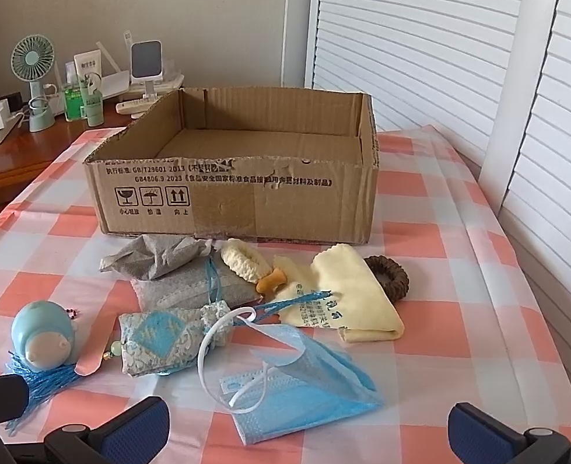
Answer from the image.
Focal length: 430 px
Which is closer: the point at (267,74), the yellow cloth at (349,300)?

Of the point at (267,74) and the yellow cloth at (349,300), the one in front from the camera's view is the yellow cloth at (349,300).

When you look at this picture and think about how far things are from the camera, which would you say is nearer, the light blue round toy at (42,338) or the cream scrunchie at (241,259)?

When the light blue round toy at (42,338) and the cream scrunchie at (241,259) are compared by distance to the camera, the closer is the light blue round toy.

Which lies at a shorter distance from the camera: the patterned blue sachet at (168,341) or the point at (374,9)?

Between the patterned blue sachet at (168,341) and the point at (374,9), the one closer to the camera is the patterned blue sachet at (168,341).

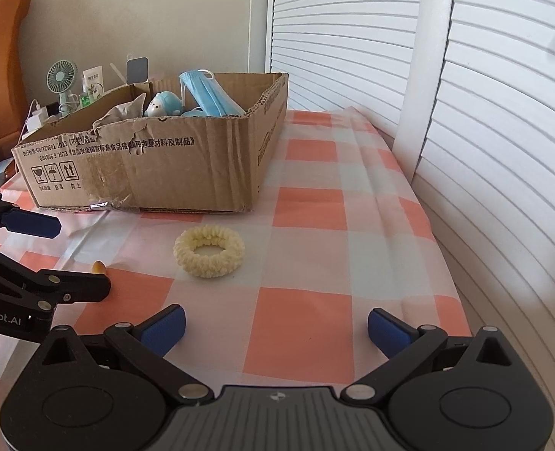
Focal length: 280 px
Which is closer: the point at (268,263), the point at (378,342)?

Of the point at (268,263) and the point at (378,342), the one in front from the camera's view is the point at (378,342).

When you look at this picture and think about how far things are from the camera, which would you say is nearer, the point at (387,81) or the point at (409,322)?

When the point at (387,81) and the point at (409,322) are compared by distance to the camera, the closer is the point at (409,322).

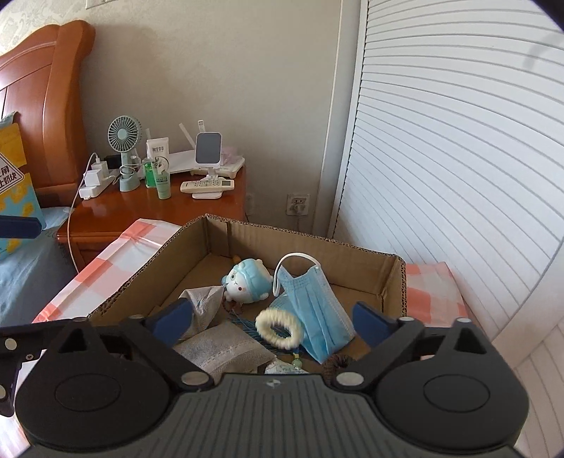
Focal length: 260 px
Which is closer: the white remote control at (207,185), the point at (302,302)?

Of the white remote control at (207,185) and the point at (302,302), the one in front from the camera's view is the point at (302,302).

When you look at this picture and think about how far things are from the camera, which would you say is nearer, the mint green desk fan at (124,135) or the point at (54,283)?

When the mint green desk fan at (124,135) and the point at (54,283) are compared by distance to the camera, the closer is the point at (54,283).

